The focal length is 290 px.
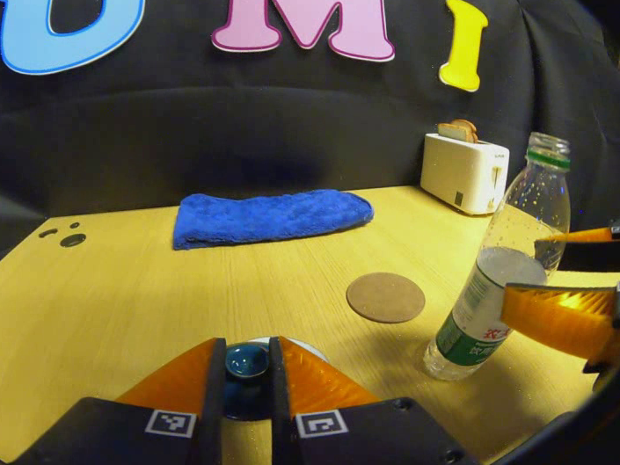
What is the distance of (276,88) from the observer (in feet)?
1.49

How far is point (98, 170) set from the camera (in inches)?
16.91

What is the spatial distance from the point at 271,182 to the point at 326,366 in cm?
50.3

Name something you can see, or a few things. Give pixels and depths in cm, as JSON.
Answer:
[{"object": "blue towel", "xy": [269, 215], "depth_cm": 50.9}, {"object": "teacup lid", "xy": [246, 359], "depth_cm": 12.6}, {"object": "coaster", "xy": [385, 297], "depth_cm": 32.3}]

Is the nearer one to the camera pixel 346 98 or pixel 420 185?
pixel 346 98

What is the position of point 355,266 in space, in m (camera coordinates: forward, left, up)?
(0.389, -0.064, -0.053)

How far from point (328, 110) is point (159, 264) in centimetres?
44.0

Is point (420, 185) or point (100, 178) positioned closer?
point (100, 178)

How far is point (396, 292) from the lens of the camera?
1.087ft

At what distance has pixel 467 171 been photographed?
512mm

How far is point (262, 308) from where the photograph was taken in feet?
0.99

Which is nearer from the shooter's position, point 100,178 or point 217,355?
point 217,355

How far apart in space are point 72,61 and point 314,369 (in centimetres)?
56.5

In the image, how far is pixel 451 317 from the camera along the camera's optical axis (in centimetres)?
19.4

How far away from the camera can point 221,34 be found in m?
0.35

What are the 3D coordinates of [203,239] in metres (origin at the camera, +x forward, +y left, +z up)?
(0.416, 0.162, -0.014)

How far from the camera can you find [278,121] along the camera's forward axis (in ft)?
1.64

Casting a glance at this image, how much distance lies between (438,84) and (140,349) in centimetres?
76.9
